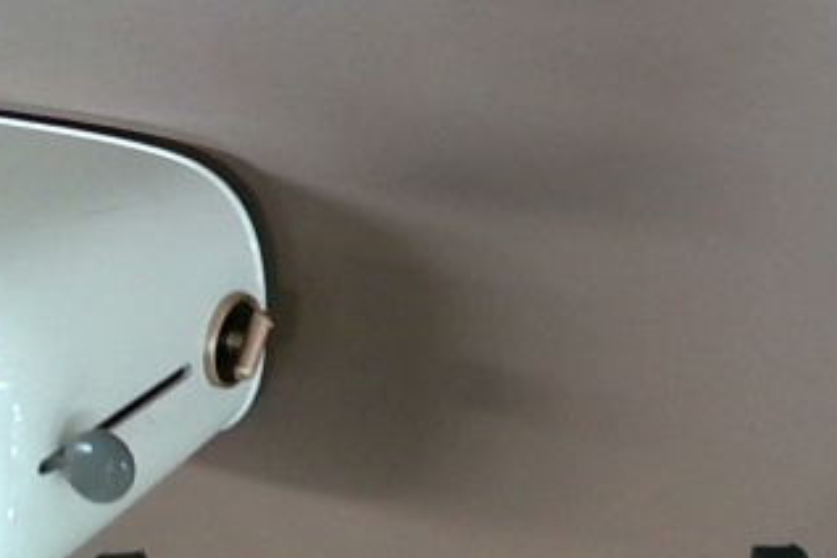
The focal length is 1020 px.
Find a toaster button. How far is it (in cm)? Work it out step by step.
Position in the image: (88, 467)
Opposite edges: (64, 445), (131, 486)
Size in pixels = √((131 - 64)² + (486 - 445)²) = 79 px
Real size ≈ 2.5 cm
Distance from the camera = focal length × real size / size in pixels = 1020 × 2.5 / 79 = 32.3 cm
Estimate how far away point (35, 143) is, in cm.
42.3
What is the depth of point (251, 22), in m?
0.420
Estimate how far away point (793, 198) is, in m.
0.377
